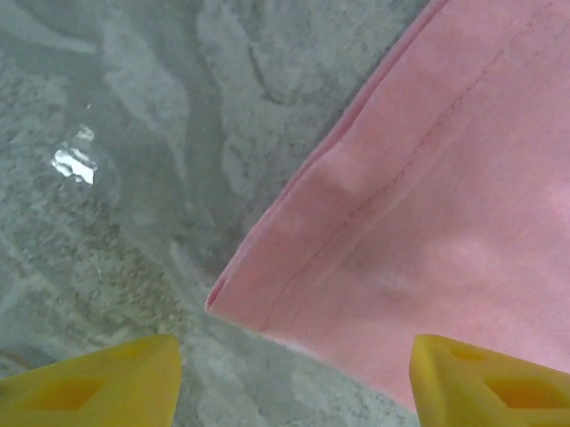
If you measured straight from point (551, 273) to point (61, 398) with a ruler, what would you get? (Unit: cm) 12.3 cm
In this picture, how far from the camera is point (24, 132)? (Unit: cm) 7.8 cm
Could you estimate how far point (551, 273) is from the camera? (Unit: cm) 10.8 cm
